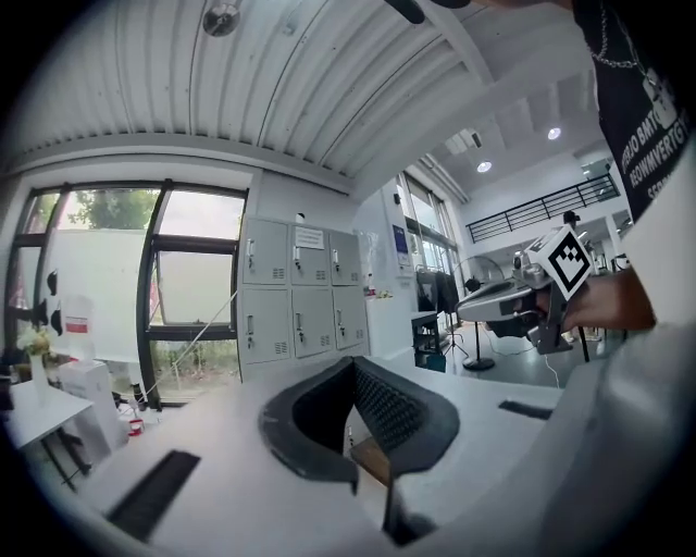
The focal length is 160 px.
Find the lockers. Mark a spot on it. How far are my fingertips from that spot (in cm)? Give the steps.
Where the fingertips would meet: at (361, 352), depth ≈ 11.0 cm
Lockers: at (299, 306), depth ≈ 101.2 cm
Forward = object depth - fingertip depth = 101.2 - 11.0 = 90.2 cm
Right of the fingertips ≈ -32.9 cm
Down from the fingertips ≈ 13.2 cm
Distance = √(forward² + right² + down²) = √(90.2² + (-32.9)² + 13.2²) = 96.9 cm
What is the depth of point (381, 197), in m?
2.590
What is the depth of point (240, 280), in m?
0.839
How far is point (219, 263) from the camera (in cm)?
139.3
